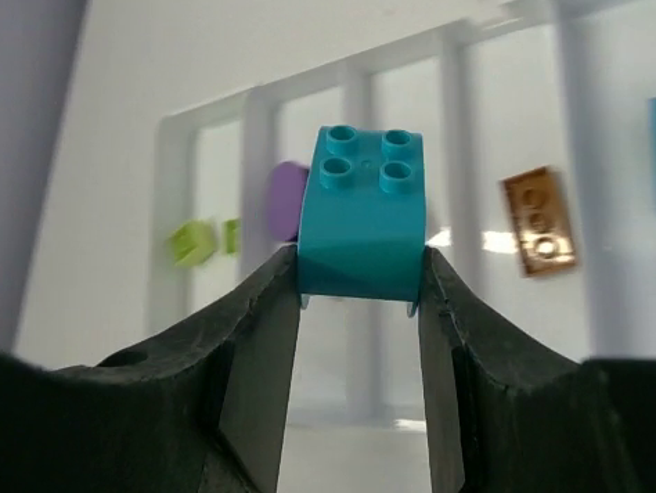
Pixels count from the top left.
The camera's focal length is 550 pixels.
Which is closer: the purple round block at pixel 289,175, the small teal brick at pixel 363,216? small teal brick
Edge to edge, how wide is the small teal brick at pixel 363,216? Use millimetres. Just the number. 33
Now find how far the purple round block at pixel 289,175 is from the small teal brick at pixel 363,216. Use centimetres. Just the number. 28.8
